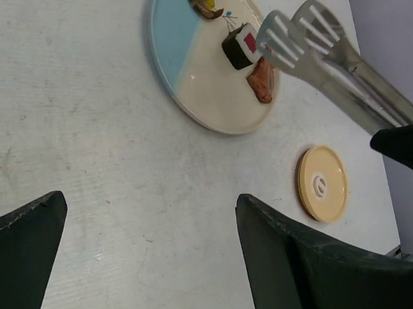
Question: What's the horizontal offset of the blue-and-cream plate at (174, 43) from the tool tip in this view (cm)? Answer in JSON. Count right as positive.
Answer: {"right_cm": 1.9}

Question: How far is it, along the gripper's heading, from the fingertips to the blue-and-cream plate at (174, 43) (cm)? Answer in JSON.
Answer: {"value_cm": 23.8}

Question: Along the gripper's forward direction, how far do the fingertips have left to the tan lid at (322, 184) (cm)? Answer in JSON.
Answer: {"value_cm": 18.6}

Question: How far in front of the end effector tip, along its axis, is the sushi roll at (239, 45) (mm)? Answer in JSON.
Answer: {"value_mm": 256}

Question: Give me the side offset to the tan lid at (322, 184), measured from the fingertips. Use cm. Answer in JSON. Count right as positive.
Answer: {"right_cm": 24.2}

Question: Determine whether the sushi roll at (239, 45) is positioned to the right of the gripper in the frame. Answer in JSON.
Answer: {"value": true}

